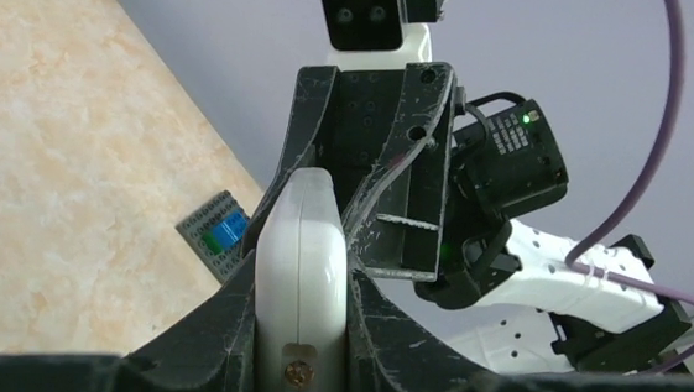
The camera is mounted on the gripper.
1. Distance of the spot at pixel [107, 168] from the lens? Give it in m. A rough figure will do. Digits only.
0.66
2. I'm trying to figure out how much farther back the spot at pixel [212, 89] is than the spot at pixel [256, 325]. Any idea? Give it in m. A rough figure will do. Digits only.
0.82
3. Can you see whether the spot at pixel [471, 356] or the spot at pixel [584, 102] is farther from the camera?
spot at pixel [584, 102]
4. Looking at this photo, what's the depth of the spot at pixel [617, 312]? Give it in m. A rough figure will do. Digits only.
0.48
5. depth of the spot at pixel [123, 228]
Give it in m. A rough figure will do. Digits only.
0.63
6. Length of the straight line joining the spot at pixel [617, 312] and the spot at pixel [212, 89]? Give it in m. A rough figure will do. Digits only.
0.70
